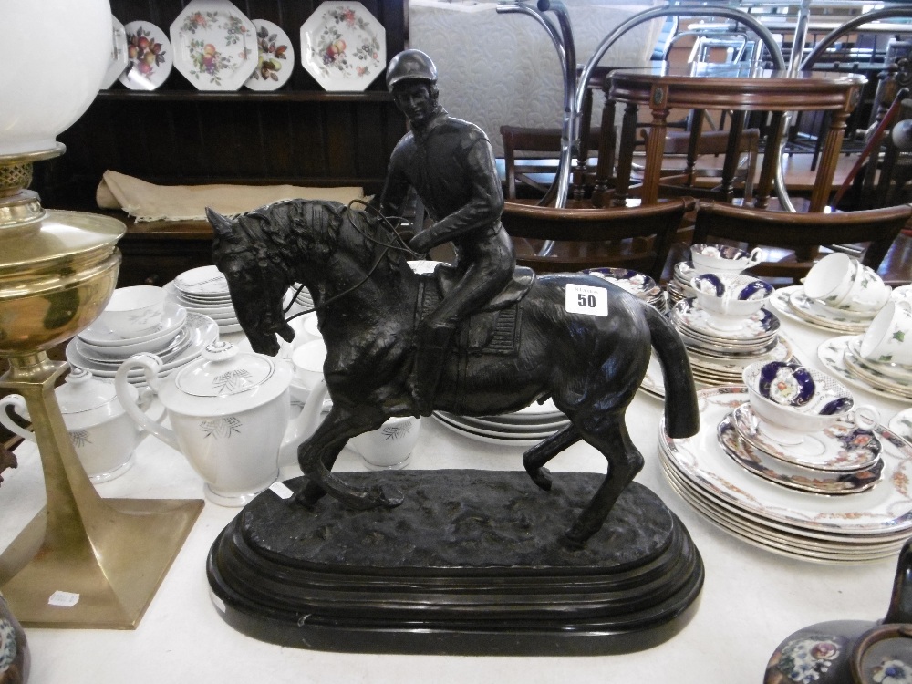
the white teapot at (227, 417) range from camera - 0.75 meters
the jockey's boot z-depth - 0.67 meters
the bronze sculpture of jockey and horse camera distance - 0.65 meters
